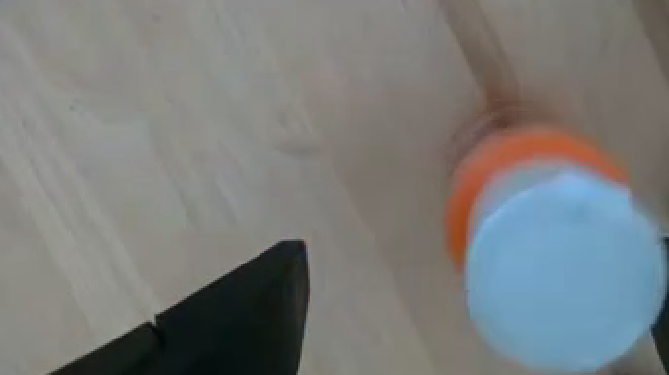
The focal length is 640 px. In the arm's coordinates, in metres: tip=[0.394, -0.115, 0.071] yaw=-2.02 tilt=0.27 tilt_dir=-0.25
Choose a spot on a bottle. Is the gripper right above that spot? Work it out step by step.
Bottle: at (557, 247)
Spot straight below the gripper: (470, 259)
Error right in the image ≈ 0.010 m
Error up in the image ≈ 0.008 m
Image right, in the arm's axes = (cos(yaw), sin(yaw)) = (cos(-2.02), sin(-2.02)) = (-0.434, -0.901)
Image up, in the arm's axes = (-sin(yaw), cos(yaw)) = (0.901, -0.434)
Move = error right × image right + error up × image up = 0.010 × (-0.434, -0.901) + 0.008 × (0.901, -0.434) = (0.003, -0.012) m
Goal = tip + move = (0.394, -0.115) + (0.003, -0.012) = (0.397, -0.127) m
Distance to move = √(0.003² + (-0.012)²) = 0.012 m
Lined up (within 0.02 m)? 0.012 < 0.02, so yes
